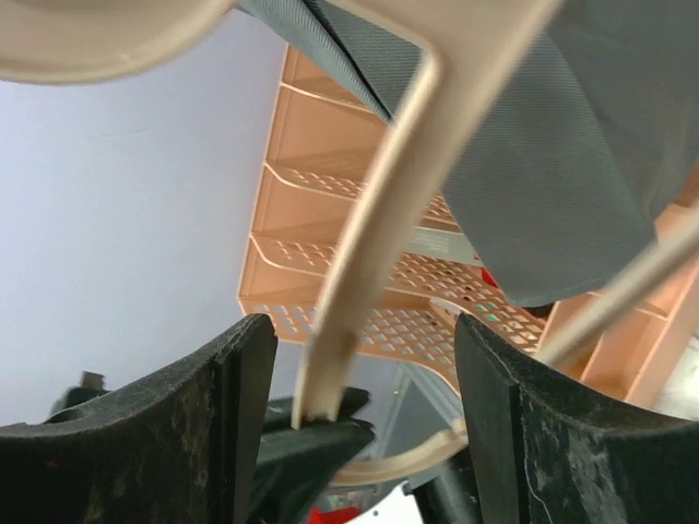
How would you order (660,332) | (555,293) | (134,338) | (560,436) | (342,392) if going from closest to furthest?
1. (560,436)
2. (342,392)
3. (555,293)
4. (660,332)
5. (134,338)

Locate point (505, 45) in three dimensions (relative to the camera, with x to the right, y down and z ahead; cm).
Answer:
(3.1, -4.3, 9.1)

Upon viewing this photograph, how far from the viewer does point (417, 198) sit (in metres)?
0.112

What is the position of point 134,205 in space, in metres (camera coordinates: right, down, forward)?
(-0.216, -0.057, 0.490)

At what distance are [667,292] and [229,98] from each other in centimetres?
42.9

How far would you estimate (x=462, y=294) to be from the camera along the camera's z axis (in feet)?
1.653

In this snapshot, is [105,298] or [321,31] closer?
[321,31]

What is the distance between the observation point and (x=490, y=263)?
0.202 m

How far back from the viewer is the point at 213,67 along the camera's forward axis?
0.463 m

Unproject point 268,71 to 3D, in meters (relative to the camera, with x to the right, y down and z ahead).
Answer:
(-0.081, -0.192, 0.483)

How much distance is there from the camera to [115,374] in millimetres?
559

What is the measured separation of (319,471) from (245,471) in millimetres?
83

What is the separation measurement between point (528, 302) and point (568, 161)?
83 millimetres

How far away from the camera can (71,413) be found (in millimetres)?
80

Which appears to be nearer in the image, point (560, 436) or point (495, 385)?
point (560, 436)

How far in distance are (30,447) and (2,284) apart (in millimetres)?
526

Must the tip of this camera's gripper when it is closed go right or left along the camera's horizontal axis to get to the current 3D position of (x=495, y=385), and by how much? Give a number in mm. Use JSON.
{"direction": "right", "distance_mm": 25}

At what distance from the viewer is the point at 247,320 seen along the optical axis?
0.452 feet

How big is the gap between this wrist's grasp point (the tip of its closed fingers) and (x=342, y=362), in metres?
0.016

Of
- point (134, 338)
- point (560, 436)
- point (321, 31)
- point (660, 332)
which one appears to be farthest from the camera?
point (134, 338)

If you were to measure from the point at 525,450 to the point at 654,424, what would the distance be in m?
0.021

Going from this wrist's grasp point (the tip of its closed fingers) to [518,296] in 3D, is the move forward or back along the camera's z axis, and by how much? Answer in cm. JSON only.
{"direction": "forward", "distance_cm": 7.2}

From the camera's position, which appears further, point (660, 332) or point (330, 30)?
point (660, 332)

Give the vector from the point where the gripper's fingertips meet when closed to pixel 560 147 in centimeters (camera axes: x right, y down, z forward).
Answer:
(7.0, -6.0, 1.3)

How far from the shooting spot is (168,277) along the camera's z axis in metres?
0.535

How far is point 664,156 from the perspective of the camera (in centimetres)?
19.2

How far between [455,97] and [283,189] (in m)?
0.432
